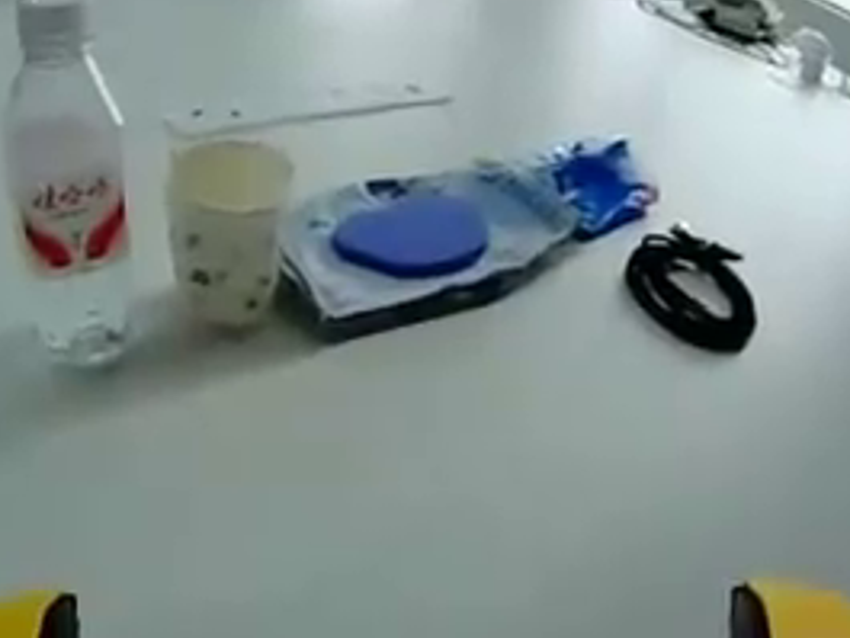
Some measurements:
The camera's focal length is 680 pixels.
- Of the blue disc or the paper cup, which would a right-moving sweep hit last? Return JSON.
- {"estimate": "the blue disc"}
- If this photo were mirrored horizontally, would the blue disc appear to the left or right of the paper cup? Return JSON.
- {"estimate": "left"}
